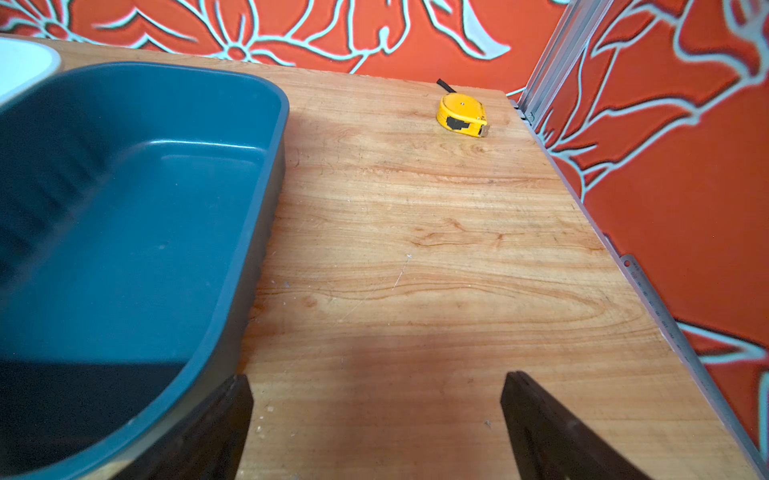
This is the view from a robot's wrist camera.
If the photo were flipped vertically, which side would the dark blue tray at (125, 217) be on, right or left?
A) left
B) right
A
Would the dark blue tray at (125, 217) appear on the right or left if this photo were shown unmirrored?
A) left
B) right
A
